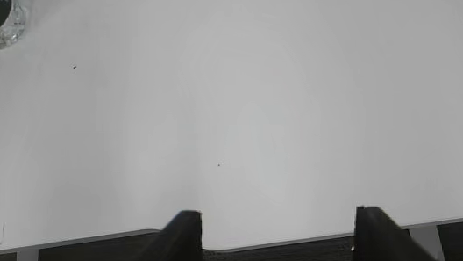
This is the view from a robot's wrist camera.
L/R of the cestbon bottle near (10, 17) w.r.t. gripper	Left.
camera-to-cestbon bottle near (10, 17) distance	39 centimeters.
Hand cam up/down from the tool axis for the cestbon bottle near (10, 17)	Up.
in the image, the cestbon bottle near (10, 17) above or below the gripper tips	Above.
